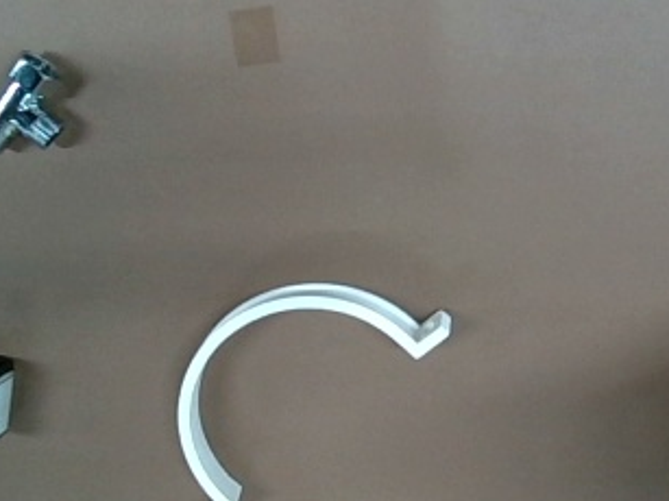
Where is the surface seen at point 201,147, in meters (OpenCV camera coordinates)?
(-0.073, -0.058, 0.480)

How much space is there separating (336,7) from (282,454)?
0.888ft

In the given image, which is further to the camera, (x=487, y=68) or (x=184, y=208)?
(x=184, y=208)

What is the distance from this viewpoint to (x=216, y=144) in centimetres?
47.9

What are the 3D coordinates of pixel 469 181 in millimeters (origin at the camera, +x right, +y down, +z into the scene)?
(77, -39, 475)

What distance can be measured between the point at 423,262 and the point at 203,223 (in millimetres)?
128

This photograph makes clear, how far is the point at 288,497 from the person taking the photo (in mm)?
540

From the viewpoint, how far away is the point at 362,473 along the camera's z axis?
53.2cm

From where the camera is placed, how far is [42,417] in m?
0.534

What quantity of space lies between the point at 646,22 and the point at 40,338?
1.288 feet

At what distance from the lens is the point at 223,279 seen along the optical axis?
501mm

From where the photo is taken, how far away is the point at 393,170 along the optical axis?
0.477m

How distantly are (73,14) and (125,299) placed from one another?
0.532 ft

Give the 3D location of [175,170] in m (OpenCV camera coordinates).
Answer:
(-0.088, -0.045, 0.485)

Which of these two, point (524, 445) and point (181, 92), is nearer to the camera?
point (181, 92)

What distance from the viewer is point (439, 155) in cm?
47.2

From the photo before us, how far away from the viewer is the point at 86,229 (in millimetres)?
498

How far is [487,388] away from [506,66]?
0.193m

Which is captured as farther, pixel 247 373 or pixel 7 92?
pixel 247 373

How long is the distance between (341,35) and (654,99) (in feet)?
0.581

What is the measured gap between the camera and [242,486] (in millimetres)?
540
